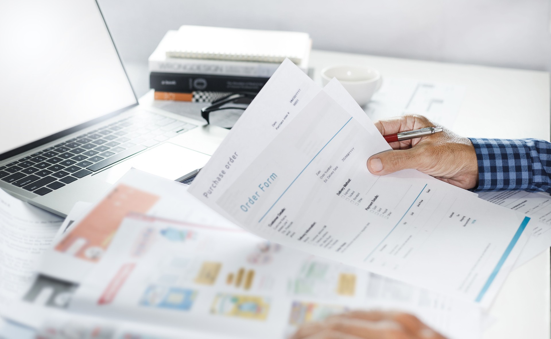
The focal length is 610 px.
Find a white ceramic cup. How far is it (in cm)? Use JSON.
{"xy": [355, 80], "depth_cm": 85.6}
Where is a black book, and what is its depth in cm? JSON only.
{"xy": [203, 82], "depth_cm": 83.4}
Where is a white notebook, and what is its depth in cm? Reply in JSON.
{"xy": [239, 44], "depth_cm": 87.5}
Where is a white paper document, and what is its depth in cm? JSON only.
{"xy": [351, 199], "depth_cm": 59.2}
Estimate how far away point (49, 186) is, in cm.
62.3
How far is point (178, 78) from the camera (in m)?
0.83
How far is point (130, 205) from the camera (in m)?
0.55
